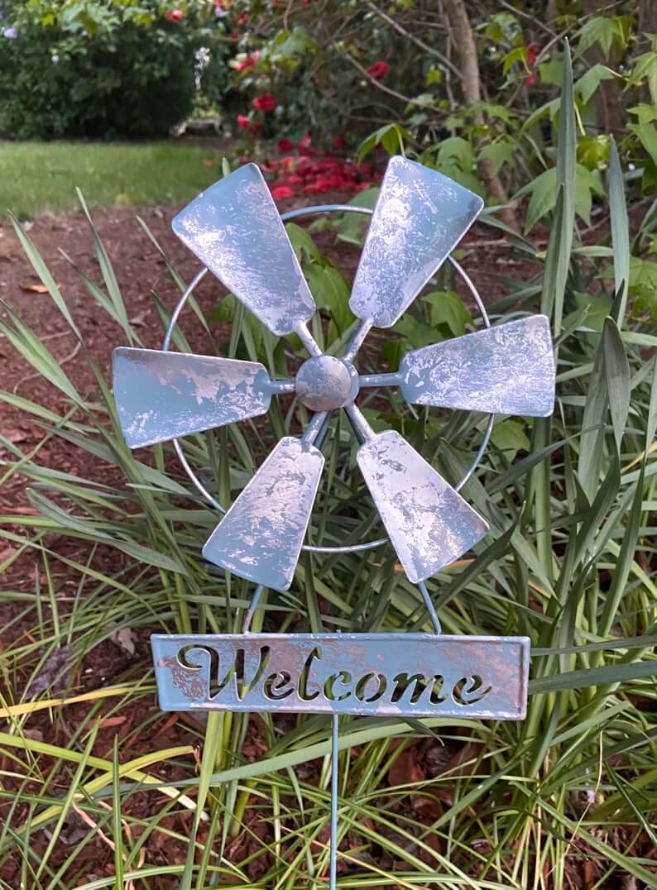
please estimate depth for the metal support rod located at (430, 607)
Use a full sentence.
The metal support rod located at (430, 607) appears at a camera distance of 72.6 cm.
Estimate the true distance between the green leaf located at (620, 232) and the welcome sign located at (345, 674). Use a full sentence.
A string stretched from the green leaf located at (620, 232) to the welcome sign located at (345, 674) would measure 41.7 cm.
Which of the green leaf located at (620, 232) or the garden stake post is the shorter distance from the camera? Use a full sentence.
Between the garden stake post and the green leaf located at (620, 232), the nearer to the camera turns out to be the garden stake post.
